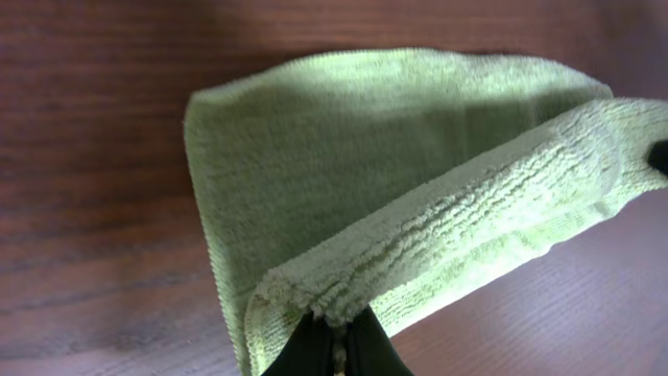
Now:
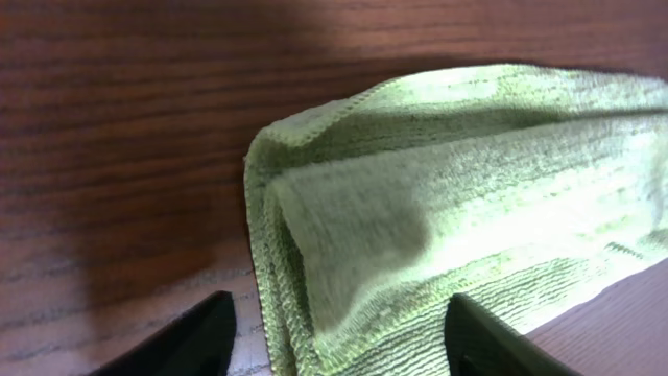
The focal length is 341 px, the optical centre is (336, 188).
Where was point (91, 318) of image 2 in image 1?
[32, 219]
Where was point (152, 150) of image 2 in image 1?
[93, 88]
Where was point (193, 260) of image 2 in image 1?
[125, 180]
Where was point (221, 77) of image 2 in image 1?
[153, 36]
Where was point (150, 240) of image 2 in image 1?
[88, 160]
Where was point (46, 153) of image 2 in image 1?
[0, 82]
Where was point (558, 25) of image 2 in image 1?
[457, 16]
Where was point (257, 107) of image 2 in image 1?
[184, 61]
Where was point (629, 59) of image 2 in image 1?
[527, 48]
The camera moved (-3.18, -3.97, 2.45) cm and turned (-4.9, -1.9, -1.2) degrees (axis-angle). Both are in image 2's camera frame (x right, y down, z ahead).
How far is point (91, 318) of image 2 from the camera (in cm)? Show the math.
In image 1: (32, 219)
Lens distortion: small
Corrected for the turn = (32, 219) rotated by (4.9, 1.9, 1.2) degrees = (52, 183)
Parallax in y = 183 - 318 = -135 px
Pixels from centre = 183 - 188 = -5 px
Depth = (focal length * move down - pixels from centre * move ahead) / parallax = (341 * (-3.97) - (-5) * 2.45) / (-135) = (-1353.77 - (-12.25)) / (-135) = -1341.52 / (-135) = 9.9 cm
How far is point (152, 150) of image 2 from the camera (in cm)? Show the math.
In image 1: (93, 88)
Lens distortion: small
Corrected for the turn = (93, 88) rotated by (4.9, 1.9, 1.2) degrees = (105, 53)
Parallax in y = 53 - 150 = -97 px
Pixels from centre = 53 - 188 = -135 px
Depth = (focal length * move down - pixels from centre * move ahead) / parallax = (341 * (-3.97) - (-135) * 2.45) / (-97) = (-1353.77 - (-330.75)) / (-97) = -1023.02 / (-97) = 10.5 cm
